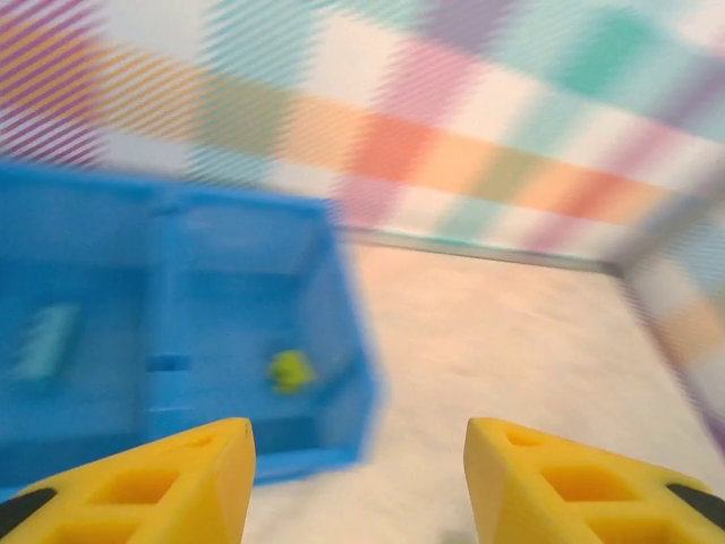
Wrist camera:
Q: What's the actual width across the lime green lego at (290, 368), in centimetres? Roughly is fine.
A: Maybe 4 cm.
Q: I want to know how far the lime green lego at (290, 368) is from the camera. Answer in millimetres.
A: Close to 413 mm.
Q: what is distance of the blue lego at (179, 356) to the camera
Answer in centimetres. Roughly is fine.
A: It's about 30 cm away.
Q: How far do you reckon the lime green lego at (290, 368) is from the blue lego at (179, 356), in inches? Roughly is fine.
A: 5 in or so.
